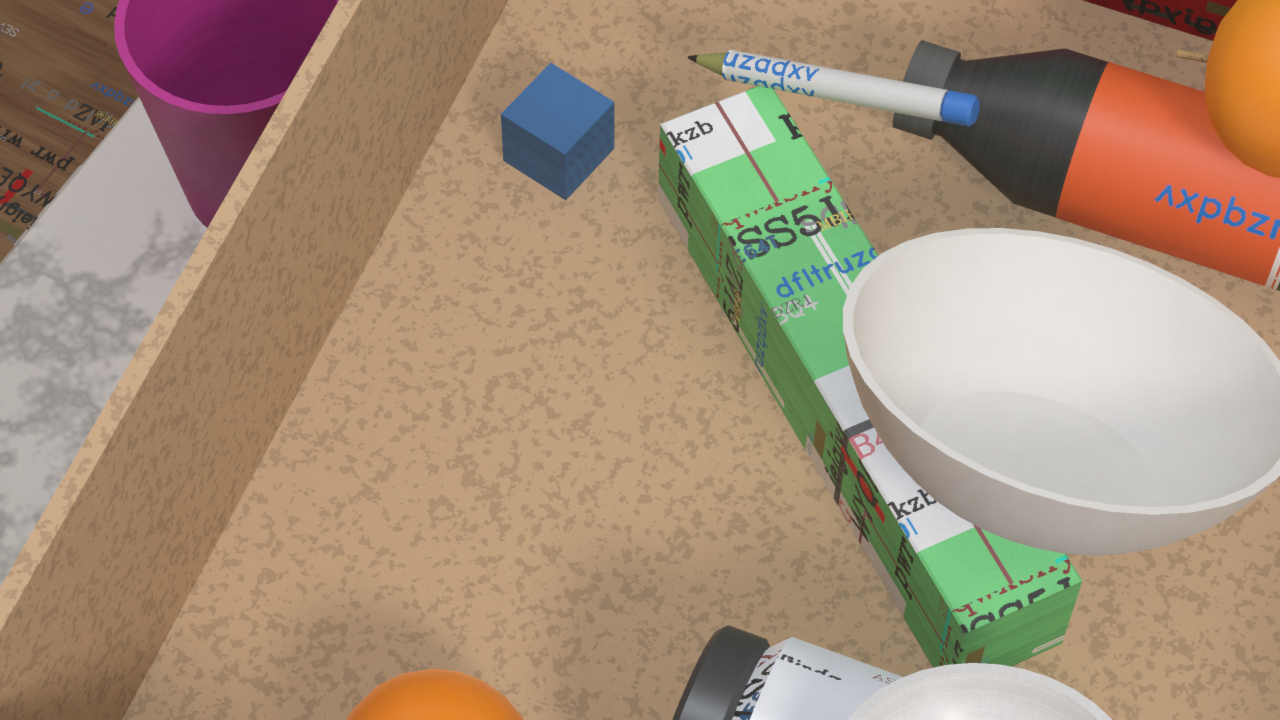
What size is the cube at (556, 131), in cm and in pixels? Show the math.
Real span ~ 3.6 cm
Edge pixels: (528, 176), (587, 85)
Apparent span = sqrt((587 - 528)**2 + (176 - 85)**2) = 108 px
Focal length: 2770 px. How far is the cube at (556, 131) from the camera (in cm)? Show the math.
Distance = focal length * real span / apparent span = 2770 * 3.6 / 108 = 92.3 cm
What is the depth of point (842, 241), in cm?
85.5
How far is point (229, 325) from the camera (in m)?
0.792
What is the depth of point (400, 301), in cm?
89.3
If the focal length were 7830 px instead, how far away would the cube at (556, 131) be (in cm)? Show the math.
Distance = focal length * real span / apparent span = 7830 * 3.6 / 108 = 261.0 cm
